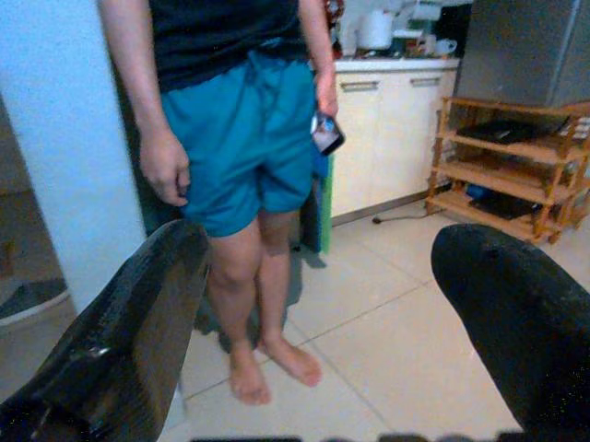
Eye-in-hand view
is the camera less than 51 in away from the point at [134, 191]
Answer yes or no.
yes
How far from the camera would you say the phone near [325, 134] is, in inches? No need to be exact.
32
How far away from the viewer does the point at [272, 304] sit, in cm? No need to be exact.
93
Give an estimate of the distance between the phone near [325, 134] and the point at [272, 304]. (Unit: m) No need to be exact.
0.43
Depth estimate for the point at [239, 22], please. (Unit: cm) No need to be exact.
59
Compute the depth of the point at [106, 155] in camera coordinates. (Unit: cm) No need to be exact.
59
